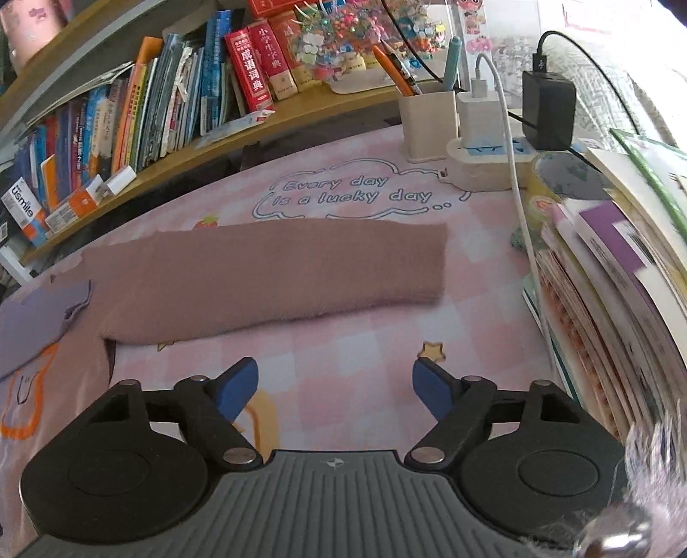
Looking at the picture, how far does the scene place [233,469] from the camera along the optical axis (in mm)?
53

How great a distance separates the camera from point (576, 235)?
11.8 centimetres

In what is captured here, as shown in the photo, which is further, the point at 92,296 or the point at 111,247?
the point at 111,247

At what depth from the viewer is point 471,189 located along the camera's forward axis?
249mm

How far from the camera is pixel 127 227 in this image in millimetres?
409

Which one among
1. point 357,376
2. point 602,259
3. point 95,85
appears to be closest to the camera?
point 602,259

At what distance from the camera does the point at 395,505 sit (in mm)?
43

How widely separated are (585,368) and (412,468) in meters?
0.12

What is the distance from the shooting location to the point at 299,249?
25.0 centimetres

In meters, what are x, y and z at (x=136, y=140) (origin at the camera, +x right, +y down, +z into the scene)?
(-0.322, -0.240, 0.412)

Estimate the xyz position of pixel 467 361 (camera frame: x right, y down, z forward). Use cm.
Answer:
(7.4, 4.1, 16.3)

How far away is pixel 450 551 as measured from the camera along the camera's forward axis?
3.2cm

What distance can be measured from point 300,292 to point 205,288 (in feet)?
0.29

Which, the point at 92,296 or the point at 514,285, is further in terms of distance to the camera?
the point at 92,296

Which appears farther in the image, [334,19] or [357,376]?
[334,19]

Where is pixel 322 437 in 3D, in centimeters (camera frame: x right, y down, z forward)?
(-0.6, 8.0, 15.8)

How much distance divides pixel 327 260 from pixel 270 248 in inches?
2.22

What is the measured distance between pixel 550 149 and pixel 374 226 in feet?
0.56

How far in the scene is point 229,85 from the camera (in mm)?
389

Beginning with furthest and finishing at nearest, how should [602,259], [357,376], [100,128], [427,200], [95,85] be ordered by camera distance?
[100,128]
[95,85]
[427,200]
[357,376]
[602,259]

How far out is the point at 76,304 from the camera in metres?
0.29

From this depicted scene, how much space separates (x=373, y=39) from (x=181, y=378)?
42.6 cm

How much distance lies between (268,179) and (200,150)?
0.14 meters
